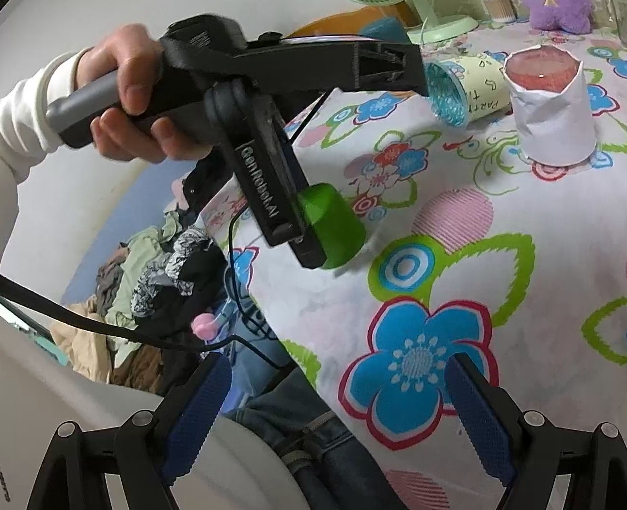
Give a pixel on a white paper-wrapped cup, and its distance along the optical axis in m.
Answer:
column 553, row 105, 0.120 metres
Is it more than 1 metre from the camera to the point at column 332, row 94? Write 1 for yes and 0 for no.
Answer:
0
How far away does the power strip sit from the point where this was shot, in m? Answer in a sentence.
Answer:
I can't spot any power strip.
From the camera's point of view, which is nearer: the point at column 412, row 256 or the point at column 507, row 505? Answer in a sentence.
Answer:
It looks like the point at column 507, row 505 is nearer.
